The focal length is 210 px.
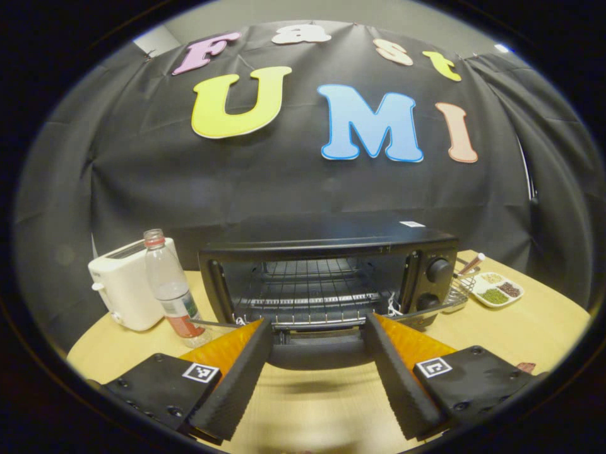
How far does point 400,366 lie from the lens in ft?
0.215

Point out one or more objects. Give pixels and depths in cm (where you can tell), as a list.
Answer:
- wire rack (311,284)
- white toaster (125,291)
- clear bottle (169,287)
- door handle (317,354)
- black electric oven (425,252): 21.3 cm

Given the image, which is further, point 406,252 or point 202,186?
point 202,186

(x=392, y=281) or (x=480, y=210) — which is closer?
(x=392, y=281)

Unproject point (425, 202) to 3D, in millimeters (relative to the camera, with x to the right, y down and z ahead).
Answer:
(410, -98, 584)

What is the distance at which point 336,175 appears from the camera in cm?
55.9

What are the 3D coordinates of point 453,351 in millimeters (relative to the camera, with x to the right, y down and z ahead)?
(80, 76, 64)

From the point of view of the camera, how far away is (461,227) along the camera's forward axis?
2.010 ft

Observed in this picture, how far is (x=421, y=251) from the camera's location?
0.698 ft

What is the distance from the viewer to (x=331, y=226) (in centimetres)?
30.6

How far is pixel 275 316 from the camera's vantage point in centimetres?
30.6

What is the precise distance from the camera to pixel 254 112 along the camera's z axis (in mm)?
506

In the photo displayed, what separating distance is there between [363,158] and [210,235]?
0.528m

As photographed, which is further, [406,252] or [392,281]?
[392,281]

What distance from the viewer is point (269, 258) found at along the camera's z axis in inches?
8.62

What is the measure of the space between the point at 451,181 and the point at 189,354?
82.8 centimetres

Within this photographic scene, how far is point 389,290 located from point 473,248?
691 mm

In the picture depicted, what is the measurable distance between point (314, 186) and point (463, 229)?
0.618 meters
